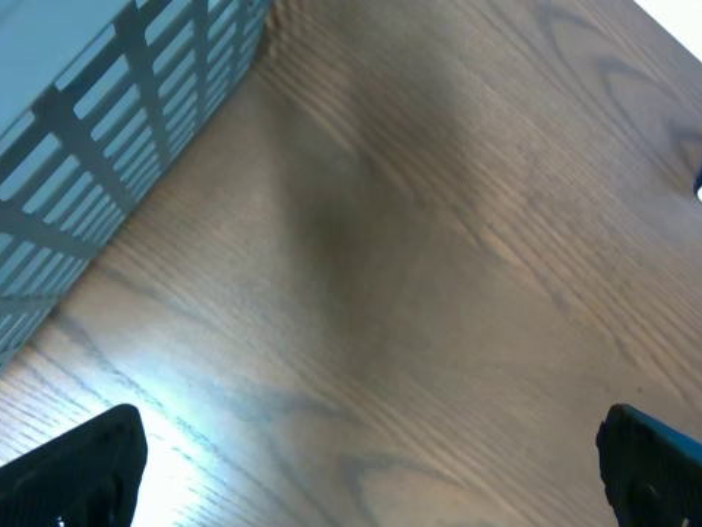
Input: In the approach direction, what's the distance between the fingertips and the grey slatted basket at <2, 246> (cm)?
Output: It's 9.7 cm.
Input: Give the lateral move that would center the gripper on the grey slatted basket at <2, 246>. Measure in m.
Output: Probably 0.143 m to the left.
